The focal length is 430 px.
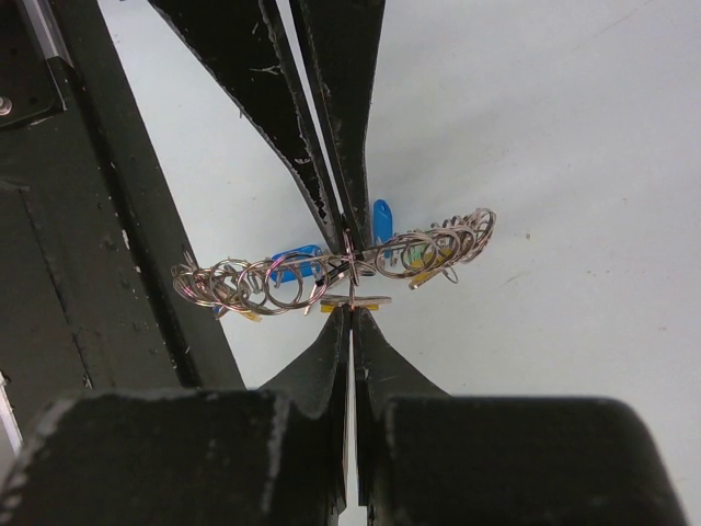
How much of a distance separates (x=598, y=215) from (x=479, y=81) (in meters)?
0.15

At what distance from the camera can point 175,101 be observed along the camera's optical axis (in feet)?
1.11

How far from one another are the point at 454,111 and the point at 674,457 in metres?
0.33

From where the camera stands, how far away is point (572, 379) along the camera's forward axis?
1.104ft

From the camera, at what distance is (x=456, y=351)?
0.34 meters

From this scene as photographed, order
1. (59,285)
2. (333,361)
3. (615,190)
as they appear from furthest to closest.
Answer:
(615,190)
(59,285)
(333,361)

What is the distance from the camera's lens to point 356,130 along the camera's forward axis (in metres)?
0.10

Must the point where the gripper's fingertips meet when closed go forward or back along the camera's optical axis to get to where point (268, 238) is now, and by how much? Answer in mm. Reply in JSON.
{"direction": "forward", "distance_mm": 186}

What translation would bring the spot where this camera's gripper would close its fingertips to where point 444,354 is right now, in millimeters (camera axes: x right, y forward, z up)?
(70, 185, -53)

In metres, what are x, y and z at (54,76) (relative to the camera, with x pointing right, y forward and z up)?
(-0.231, 0.325, 0.145)

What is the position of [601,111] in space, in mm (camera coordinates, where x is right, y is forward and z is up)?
(204, 351, 128)

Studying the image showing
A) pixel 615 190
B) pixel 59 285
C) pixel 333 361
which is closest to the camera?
pixel 333 361

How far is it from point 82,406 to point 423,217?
1.046 feet

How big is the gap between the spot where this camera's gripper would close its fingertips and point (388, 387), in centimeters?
7.1

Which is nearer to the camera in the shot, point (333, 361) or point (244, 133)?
point (333, 361)

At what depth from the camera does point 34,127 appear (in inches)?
12.76

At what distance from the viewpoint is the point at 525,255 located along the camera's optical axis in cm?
34.1

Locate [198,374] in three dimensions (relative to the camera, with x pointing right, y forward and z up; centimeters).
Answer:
(-12.2, 33.1, -8.4)

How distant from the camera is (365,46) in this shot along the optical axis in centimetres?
9.1

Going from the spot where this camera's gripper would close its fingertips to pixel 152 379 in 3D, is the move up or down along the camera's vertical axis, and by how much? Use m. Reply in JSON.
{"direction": "down", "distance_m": 0.069}

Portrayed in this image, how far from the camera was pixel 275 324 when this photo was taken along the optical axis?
33.3cm

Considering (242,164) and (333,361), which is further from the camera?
(242,164)

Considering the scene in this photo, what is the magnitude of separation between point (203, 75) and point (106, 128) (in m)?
0.09

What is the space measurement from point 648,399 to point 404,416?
0.39 metres

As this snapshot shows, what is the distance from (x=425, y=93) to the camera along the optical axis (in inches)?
13.60

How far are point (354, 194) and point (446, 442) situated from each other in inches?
3.79
